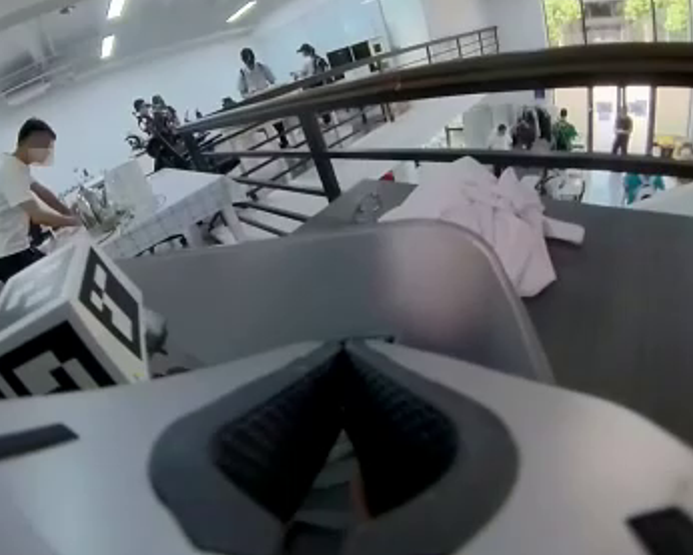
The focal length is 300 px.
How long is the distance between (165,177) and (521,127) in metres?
7.42

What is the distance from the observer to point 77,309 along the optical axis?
115 mm

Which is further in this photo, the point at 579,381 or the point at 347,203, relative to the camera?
the point at 347,203

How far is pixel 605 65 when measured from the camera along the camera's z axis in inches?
13.67

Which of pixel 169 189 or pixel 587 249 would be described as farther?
pixel 169 189

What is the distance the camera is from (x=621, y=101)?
4.52 m

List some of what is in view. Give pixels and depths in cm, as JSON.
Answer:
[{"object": "pink garment", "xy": [495, 213], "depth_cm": 42.6}, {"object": "railing", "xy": [605, 73], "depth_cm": 35.7}]

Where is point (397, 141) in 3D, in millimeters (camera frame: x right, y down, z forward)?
(633, -1622, 3362)

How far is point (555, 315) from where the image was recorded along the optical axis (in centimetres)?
35.8

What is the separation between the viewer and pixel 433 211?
0.47 m

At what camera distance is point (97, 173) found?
4.71 m

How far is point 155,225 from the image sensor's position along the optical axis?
3.838 ft

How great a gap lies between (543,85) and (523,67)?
55 millimetres

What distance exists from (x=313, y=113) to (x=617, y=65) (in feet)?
2.89

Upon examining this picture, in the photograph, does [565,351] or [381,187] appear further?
[381,187]

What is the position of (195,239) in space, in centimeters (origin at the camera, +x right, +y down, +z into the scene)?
(-136.5, -29.1, 257.1)

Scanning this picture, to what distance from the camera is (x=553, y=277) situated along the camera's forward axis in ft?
1.25

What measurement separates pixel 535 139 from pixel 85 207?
8300 millimetres
